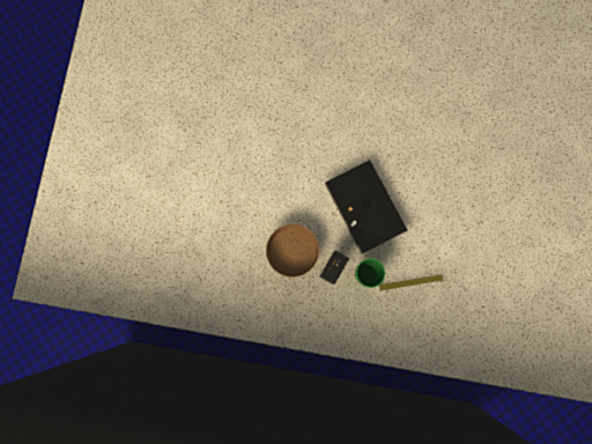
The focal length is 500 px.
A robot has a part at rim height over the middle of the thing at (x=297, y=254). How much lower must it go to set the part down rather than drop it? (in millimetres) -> 38
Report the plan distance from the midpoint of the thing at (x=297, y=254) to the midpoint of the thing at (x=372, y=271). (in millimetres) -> 160
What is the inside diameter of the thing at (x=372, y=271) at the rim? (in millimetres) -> 53
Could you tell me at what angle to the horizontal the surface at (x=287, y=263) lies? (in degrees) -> 0
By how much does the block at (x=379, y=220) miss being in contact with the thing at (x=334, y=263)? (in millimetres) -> 36
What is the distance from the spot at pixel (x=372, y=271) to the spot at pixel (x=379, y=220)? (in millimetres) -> 108
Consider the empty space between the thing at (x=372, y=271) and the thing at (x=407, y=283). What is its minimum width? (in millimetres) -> 12
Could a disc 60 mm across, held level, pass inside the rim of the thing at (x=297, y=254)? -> Yes
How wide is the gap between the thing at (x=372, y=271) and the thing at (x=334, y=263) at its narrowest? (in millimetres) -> 22
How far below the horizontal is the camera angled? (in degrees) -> 83
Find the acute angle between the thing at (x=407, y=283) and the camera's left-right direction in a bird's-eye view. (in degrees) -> 9
